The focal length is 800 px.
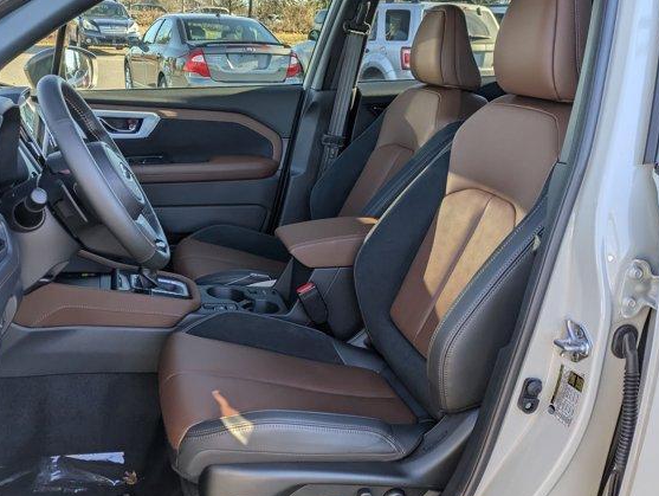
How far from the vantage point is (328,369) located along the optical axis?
189 cm

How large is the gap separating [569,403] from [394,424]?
49 cm

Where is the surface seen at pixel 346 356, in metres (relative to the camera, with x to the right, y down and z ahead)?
(0.04, 0.28, 2.07)

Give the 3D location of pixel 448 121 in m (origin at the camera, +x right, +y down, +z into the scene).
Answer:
(0.38, -0.40, 2.54)

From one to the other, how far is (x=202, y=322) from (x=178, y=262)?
900mm

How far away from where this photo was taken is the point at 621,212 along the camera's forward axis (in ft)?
4.09

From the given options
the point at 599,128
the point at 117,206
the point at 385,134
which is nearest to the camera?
the point at 599,128

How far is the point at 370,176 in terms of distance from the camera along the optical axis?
290cm

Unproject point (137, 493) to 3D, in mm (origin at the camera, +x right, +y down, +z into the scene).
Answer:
(-480, 614, 2001)

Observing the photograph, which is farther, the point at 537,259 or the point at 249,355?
the point at 249,355

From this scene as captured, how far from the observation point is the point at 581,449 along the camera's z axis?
4.26 feet

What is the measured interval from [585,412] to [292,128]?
7.69 feet

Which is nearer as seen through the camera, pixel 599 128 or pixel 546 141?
pixel 599 128

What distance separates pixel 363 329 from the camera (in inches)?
88.2

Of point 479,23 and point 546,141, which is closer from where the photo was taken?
point 546,141

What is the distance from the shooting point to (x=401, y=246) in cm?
209

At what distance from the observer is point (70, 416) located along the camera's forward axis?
2.00m

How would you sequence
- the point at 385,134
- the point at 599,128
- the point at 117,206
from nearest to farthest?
the point at 599,128, the point at 117,206, the point at 385,134

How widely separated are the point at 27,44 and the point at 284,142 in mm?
1357

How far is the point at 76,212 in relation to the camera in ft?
5.85

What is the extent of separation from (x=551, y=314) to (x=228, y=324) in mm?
936

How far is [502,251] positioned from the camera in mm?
1545

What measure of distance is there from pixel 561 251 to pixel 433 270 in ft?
2.16
